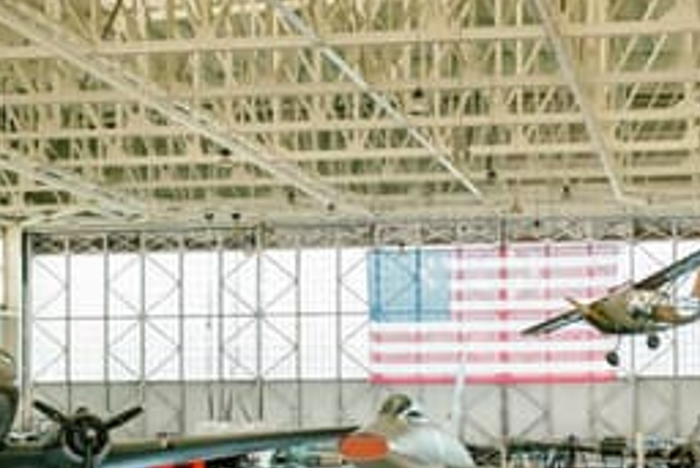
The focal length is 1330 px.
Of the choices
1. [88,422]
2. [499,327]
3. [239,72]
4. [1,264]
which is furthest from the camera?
[1,264]

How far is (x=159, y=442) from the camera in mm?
29102

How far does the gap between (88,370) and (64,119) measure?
15.2 metres

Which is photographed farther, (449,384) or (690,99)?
(449,384)

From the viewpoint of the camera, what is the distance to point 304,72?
136 ft

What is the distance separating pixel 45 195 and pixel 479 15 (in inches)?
830

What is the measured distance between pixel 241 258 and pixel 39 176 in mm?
13298

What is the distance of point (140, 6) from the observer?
27.7 meters

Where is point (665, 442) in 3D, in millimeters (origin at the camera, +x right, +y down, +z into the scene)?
(10921, 7160, 44953)

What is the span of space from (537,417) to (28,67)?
73.9ft

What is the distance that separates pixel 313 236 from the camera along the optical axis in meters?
50.9

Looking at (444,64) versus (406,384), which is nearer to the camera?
(444,64)

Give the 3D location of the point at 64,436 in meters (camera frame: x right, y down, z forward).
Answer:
(-5.87, 4.19, 27.66)

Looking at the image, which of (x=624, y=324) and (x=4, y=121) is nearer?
(x=624, y=324)

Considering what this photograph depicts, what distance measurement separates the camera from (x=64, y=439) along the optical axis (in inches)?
1091

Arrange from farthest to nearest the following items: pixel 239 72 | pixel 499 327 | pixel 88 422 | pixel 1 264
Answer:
pixel 1 264 > pixel 499 327 > pixel 239 72 > pixel 88 422

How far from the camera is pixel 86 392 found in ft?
171

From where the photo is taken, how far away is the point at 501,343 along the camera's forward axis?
142 ft

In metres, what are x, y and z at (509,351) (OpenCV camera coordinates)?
(5.11, 3.75, 42.13)

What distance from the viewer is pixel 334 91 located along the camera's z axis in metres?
29.9

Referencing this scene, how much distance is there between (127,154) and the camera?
41.2m

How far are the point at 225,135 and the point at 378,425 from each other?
12.1 m

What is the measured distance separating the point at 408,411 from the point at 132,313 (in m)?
30.1
